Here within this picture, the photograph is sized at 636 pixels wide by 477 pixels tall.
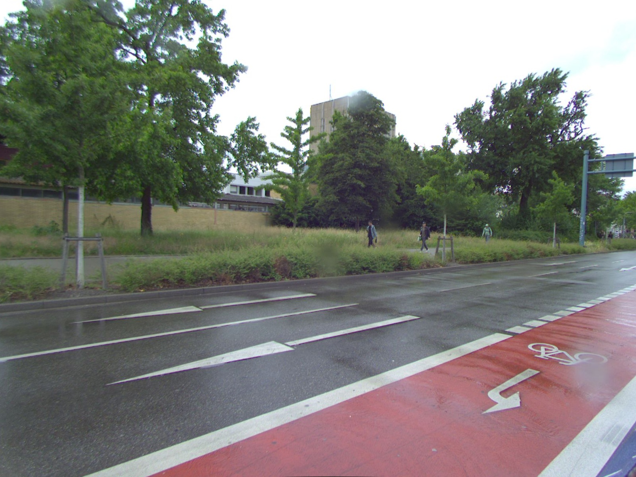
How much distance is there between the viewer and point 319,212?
3641 cm

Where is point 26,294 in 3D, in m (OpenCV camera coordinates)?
(-5.41, 1.01, 7.56)

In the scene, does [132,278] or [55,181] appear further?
[55,181]

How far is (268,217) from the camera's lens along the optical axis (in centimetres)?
3613

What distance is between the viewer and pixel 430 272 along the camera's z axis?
15.1 m

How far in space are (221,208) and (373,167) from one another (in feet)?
43.0

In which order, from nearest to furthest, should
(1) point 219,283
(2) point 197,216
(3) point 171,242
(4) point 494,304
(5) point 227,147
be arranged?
1. (4) point 494,304
2. (1) point 219,283
3. (3) point 171,242
4. (5) point 227,147
5. (2) point 197,216

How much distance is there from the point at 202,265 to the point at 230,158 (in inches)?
497

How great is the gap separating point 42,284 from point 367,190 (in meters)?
23.8

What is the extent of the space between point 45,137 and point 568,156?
4491cm

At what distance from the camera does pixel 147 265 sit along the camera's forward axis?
29.0ft

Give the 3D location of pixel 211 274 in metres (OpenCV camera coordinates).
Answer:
(-2.63, 0.86, 9.88)

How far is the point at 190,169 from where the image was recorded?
1859 cm

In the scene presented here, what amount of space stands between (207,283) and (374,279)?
18.4 feet

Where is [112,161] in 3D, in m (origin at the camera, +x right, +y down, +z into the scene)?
(-7.37, -2.67, 14.40)

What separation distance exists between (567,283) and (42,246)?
16.7 meters

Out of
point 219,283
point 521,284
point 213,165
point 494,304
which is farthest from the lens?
point 213,165

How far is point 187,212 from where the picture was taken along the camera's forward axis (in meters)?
30.6

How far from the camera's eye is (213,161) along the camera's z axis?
64.4 feet

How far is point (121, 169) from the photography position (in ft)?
43.5

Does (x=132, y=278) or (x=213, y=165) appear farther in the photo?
(x=213, y=165)

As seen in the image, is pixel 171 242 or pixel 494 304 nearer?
pixel 494 304

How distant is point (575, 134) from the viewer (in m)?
39.7
